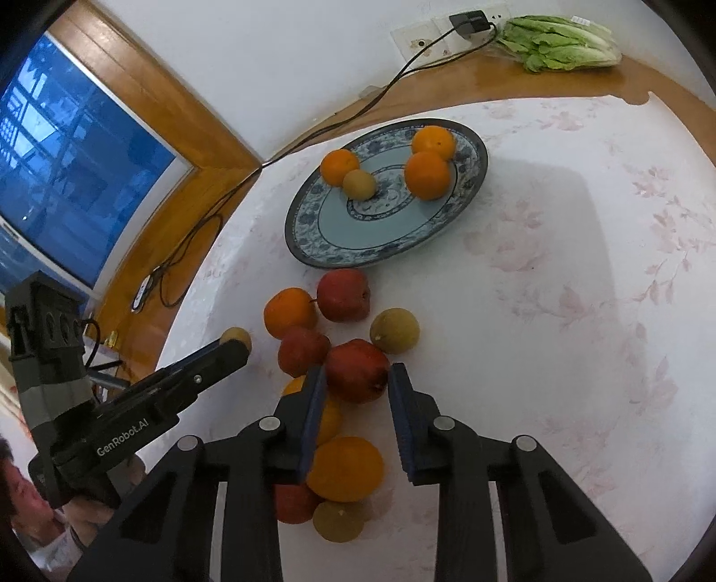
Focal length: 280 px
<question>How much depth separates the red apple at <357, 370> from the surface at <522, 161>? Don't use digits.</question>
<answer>Forty-one millimetres</answer>
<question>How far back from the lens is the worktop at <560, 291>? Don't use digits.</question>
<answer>One hundred fourteen millimetres</answer>
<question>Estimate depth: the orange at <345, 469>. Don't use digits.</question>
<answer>One hundred two millimetres</answer>
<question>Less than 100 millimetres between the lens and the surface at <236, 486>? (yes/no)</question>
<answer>Yes</answer>
